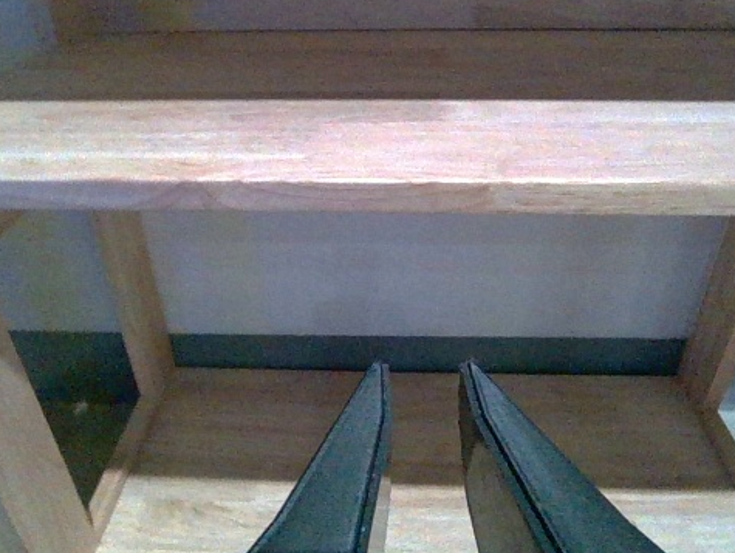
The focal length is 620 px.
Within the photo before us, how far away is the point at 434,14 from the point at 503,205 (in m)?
0.285

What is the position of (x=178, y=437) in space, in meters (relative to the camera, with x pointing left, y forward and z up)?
(0.208, 0.688, -0.177)

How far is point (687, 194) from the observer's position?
276 mm

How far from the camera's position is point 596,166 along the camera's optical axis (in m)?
0.289

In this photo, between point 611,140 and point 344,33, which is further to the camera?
point 344,33

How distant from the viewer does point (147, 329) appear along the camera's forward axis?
2.303ft

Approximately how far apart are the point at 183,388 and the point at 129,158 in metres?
0.485

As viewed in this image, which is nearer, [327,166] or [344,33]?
[327,166]

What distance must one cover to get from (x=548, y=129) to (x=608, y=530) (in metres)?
0.294

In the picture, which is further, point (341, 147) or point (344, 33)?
point (344, 33)

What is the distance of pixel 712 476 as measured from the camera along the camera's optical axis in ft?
2.121

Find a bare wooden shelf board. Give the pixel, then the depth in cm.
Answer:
[369, 154], 30.5 cm

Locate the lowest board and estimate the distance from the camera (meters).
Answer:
(246, 490), 0.637 meters

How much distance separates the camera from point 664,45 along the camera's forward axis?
0.455 metres

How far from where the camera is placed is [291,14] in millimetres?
509

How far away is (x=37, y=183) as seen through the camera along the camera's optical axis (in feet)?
0.958

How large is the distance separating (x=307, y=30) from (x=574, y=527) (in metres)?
0.509

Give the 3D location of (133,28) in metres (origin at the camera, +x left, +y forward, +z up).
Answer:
(0.203, 0.522, 0.215)

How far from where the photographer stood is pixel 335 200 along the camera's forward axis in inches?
11.26
